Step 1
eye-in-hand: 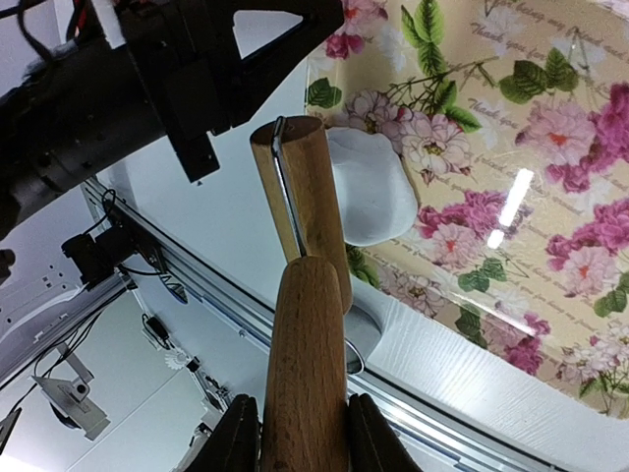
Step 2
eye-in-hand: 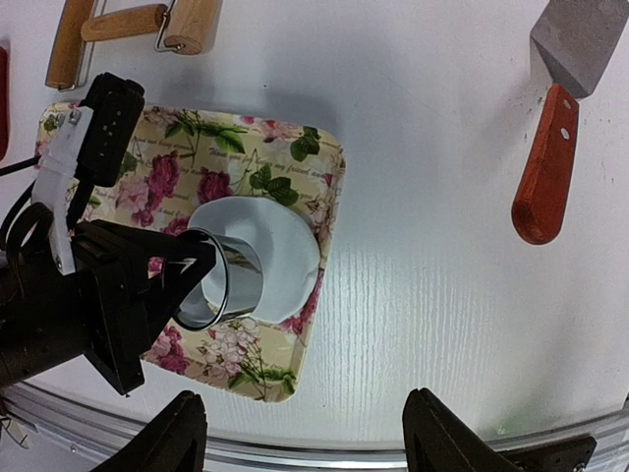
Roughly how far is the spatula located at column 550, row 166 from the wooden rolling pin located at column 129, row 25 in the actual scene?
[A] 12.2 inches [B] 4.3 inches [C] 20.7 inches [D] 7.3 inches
A
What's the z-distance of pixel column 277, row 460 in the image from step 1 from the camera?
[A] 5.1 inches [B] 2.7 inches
B
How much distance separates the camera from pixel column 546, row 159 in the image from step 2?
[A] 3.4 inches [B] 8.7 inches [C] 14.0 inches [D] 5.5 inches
D
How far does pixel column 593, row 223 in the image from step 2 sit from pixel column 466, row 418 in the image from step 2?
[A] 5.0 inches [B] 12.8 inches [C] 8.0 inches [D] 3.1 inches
C
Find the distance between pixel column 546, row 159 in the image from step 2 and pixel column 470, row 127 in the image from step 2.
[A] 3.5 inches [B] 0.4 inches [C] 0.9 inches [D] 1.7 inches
A
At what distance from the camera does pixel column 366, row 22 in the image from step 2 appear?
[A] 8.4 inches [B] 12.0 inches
A
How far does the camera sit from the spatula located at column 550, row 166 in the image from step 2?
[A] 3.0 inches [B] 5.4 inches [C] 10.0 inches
B
